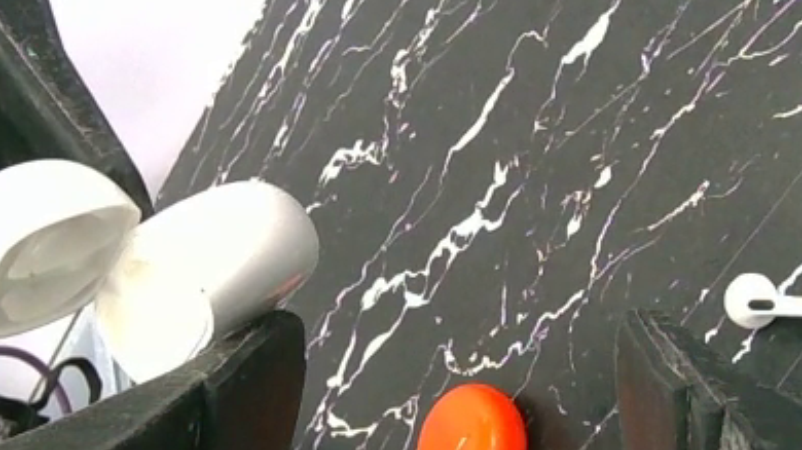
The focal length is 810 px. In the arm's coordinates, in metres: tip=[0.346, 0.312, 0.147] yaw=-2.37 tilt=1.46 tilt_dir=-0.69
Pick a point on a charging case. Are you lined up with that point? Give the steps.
Charging case: pixel (58, 243)
Going straight down, the gripper lands at: (457, 322)
Offset right in the picture ~ -0.011 m
Offset up in the picture ~ -0.004 m
Picture right, in the arm's axes = (cos(yaw), sin(yaw)) = (cos(-2.37), sin(-2.37)) = (-0.717, -0.697)
Picture up, in the arm's axes = (-sin(yaw), cos(yaw)) = (0.697, -0.717)
Move = offset right * picture right + offset up * picture up = -0.011 * (-0.717, -0.697) + (-0.004) * (0.697, -0.717) = (0.005, 0.011) m
New position = tip + move = (0.346, 0.312) + (0.005, 0.011) = (0.351, 0.323) m
Length of the move = sqrt(0.005**2 + 0.011**2) = 0.012 m
Lined up (within 0.02 m)? 0.012 < 0.02, so yes
